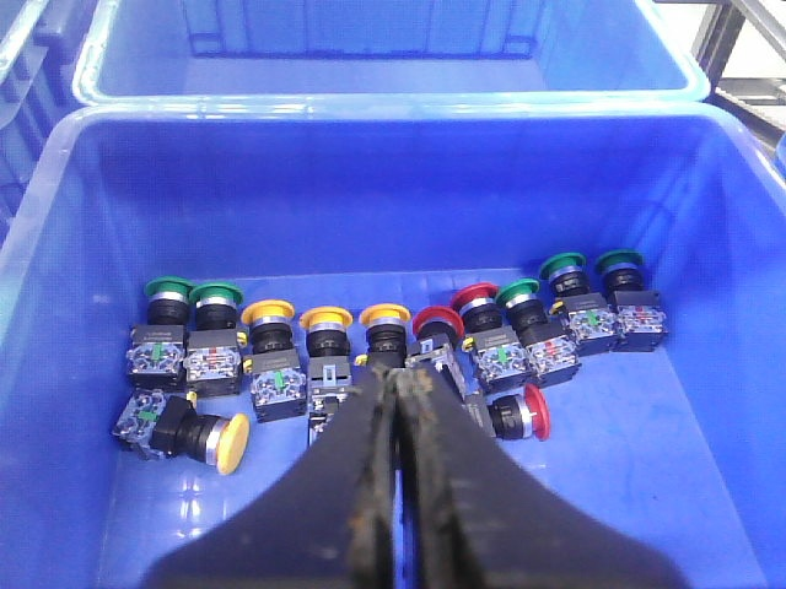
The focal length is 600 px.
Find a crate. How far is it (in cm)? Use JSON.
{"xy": [301, 55], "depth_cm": 68.5}
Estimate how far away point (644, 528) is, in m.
0.385
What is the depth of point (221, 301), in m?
0.430
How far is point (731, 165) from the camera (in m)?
0.388
